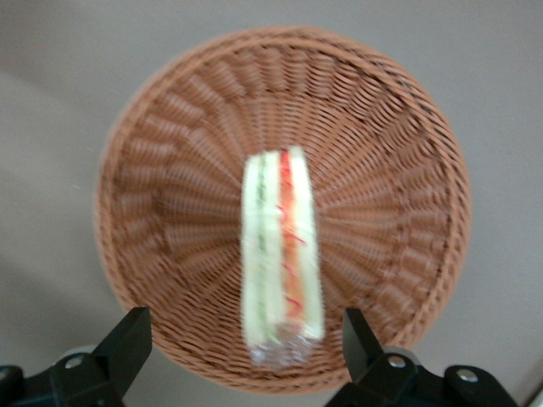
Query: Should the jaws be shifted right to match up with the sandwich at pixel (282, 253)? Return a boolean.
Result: True
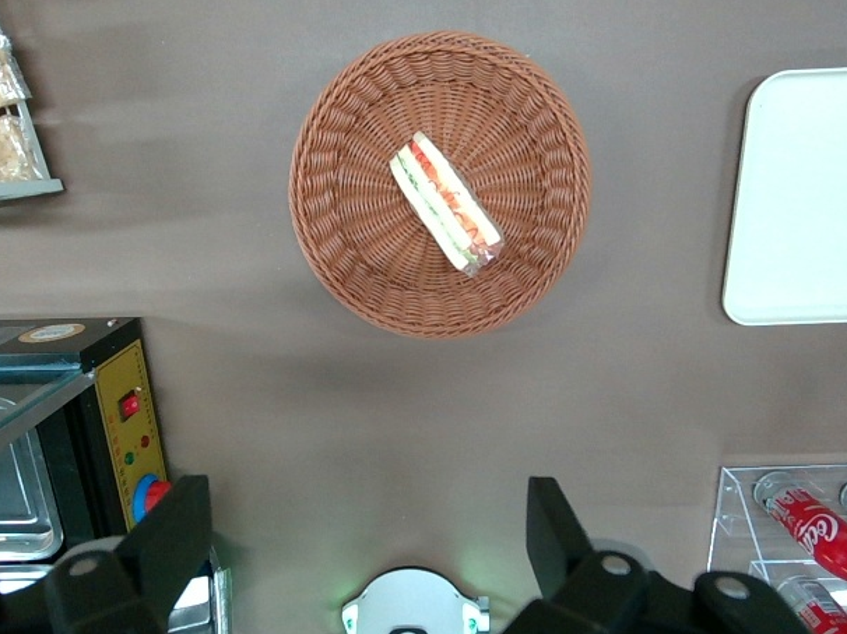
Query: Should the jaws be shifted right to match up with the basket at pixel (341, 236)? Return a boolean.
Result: False
